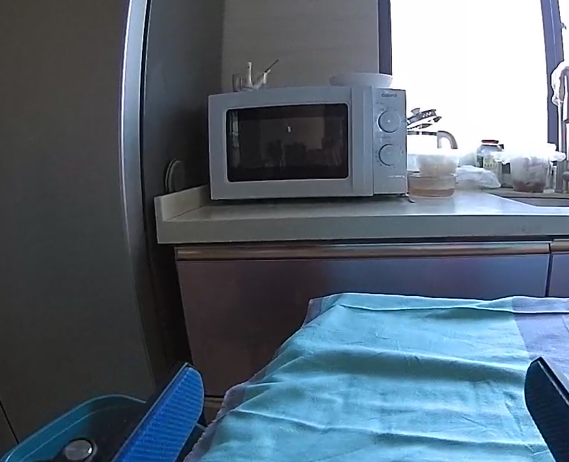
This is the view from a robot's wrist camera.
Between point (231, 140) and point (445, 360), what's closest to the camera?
Out of point (231, 140) and point (445, 360), closest to the camera is point (445, 360).
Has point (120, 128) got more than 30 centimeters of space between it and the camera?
yep
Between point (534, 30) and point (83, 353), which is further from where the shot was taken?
Comparing point (534, 30) and point (83, 353), the more distant object is point (534, 30).
